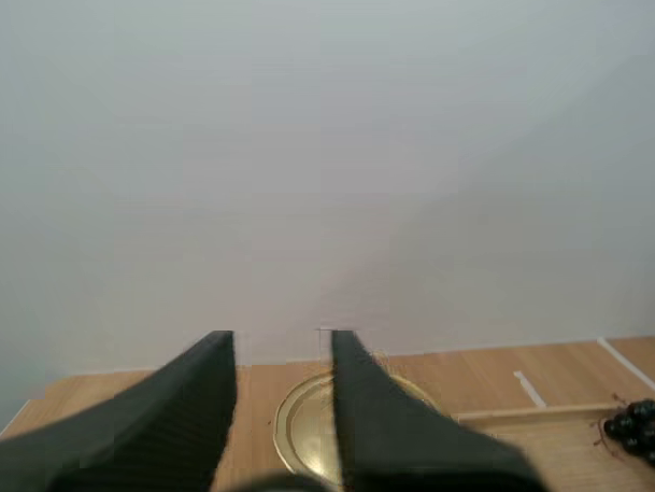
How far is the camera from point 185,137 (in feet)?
1.57

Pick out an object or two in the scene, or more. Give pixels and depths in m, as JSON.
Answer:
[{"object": "pot", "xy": [304, 426], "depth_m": 0.411}]

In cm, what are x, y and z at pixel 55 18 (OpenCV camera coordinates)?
(-27.7, -23.1, 42.1)

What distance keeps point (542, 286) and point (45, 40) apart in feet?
2.23

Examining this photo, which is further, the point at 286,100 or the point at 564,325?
the point at 564,325

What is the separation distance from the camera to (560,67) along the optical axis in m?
0.48

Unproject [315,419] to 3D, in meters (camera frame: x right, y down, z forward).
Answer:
(-0.012, 0.173, 0.419)

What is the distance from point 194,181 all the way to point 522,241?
1.422 feet

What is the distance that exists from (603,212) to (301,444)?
1.598ft

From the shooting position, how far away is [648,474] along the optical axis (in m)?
0.42

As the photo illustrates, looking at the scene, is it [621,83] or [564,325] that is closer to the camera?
[621,83]

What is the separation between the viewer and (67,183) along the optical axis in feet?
1.60

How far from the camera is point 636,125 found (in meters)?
0.51

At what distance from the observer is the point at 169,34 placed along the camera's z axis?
434mm

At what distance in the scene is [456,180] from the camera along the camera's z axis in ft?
1.72

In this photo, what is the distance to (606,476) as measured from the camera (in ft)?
1.37

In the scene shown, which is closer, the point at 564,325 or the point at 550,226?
the point at 550,226

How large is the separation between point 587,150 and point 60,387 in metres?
0.76
